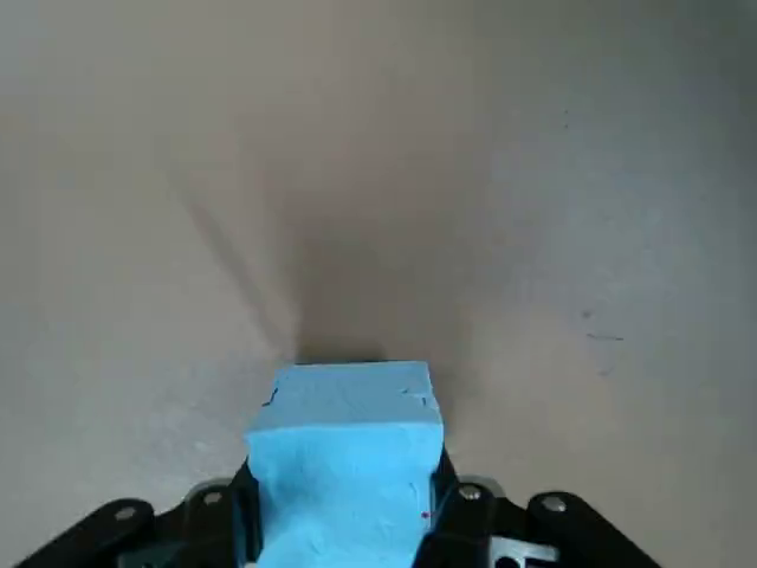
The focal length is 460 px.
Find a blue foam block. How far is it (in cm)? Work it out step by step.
Position in the image: (345, 438)
Edge pixels: (248, 465), (437, 465)
Span in the image = 437 − 248 = 189 px
Actual span ≈ 5.1 cm
Depth = focal length × actual span ÷ span in the image = 460 × 5.1 ÷ 189 = 12.4 cm
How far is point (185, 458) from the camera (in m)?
0.201
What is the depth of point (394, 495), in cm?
12.4
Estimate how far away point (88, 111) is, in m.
0.179
